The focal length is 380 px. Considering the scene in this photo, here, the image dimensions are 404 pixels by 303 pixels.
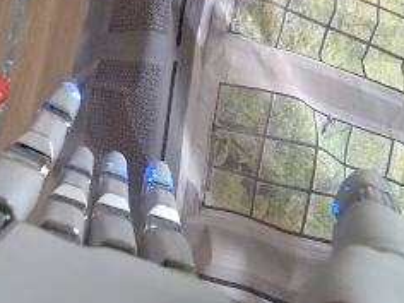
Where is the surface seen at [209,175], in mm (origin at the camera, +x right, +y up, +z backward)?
(8, -32, -546)

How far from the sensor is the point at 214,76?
522 millimetres

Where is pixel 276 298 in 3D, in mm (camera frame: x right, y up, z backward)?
(98, -186, -533)

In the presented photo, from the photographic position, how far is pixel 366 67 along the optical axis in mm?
581

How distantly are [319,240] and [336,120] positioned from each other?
15.7 centimetres

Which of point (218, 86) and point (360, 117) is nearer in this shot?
point (218, 86)

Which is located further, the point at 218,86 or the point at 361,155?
the point at 361,155

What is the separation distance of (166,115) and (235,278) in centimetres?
23.1

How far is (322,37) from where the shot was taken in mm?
560

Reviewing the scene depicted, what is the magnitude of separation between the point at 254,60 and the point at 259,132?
0.09 meters

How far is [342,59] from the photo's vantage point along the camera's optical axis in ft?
1.87

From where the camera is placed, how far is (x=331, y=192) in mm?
516

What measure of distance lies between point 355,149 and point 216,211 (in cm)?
21.0

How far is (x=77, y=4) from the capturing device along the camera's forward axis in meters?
0.48

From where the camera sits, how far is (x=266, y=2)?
533mm

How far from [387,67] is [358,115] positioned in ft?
0.27

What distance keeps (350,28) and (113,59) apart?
0.34 m

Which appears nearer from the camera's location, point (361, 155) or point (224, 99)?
point (224, 99)

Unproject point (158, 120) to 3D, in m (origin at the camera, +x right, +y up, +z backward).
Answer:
(-0.063, 0.040, -0.527)

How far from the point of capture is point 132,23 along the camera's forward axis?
0.53 meters

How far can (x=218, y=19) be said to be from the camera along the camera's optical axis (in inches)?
20.69
